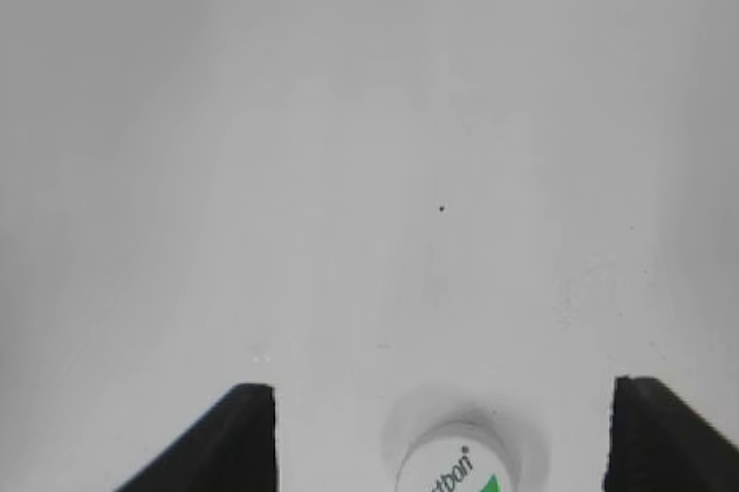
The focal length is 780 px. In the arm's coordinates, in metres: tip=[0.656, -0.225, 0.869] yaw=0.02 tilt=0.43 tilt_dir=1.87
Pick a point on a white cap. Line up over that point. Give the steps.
White cap: pixel (455, 483)
Spot straight below the gripper: (481, 366)
Offset right in the image ≈ -0.007 m
Offset up in the image ≈ -0.028 m
Image right, in the arm's axes = (cos(yaw), sin(yaw)) = (cos(0.02), sin(0.02)) = (1.000, 0.020)
Image up, in the arm's axes = (-sin(yaw), cos(yaw)) = (-0.020, 1.000)
Move = offset right · image right + offset up · image up = -0.007 · (1.000, 0.020) + (-0.028) · (-0.020, 1.000) = (-0.006, -0.028) m
New position = tip + move = (0.656, -0.225) + (-0.006, -0.028) = (0.650, -0.253) m
Distance to move = √((-0.006)² + (-0.028)²) = 0.029 m
Lined up before the move (within 0.02 m)? 0.029 ≥ 0.02, so no
